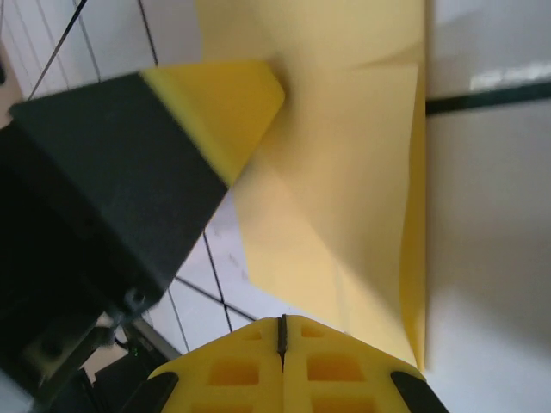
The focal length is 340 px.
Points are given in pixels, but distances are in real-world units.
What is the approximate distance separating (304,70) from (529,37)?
5.8 centimetres

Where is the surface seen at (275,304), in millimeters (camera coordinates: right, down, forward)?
(0, 46, 166)

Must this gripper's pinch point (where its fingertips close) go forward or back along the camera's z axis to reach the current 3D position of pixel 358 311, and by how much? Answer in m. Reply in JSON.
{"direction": "forward", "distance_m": 0.029}

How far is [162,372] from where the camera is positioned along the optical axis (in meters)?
0.063

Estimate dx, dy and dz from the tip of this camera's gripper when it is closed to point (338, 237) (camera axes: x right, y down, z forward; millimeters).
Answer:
(20, -25, 25)

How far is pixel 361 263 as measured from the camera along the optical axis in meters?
0.114

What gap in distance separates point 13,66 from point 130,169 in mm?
606

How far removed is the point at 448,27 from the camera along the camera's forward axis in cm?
7.2

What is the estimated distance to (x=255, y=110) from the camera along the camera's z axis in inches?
3.80

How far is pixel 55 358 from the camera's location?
0.277 feet

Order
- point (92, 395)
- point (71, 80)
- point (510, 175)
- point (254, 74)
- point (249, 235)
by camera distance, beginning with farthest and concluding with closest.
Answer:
point (92, 395)
point (71, 80)
point (249, 235)
point (254, 74)
point (510, 175)

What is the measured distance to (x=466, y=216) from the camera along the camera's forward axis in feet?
0.271

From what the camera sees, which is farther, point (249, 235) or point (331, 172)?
point (249, 235)

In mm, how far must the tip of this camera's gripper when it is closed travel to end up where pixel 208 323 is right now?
167

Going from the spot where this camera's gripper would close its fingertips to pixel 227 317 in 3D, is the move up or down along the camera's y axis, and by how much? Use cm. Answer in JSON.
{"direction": "down", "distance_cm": 3.4}

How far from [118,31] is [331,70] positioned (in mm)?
159

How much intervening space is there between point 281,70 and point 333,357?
88 millimetres

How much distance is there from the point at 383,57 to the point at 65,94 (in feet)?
0.251

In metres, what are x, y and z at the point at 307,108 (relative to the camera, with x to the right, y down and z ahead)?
(0.010, -0.032, 0.109)

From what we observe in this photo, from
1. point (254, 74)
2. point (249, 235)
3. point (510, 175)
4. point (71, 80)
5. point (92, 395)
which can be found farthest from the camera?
point (92, 395)

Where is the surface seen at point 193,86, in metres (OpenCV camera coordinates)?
(-0.021, -0.031, 0.085)

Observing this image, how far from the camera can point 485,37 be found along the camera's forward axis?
2.67 inches

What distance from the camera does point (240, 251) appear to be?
0.174m

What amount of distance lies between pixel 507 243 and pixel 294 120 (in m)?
0.071

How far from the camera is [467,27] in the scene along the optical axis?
69 mm

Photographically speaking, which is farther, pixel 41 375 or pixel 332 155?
pixel 332 155

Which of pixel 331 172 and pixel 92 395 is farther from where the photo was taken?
pixel 92 395
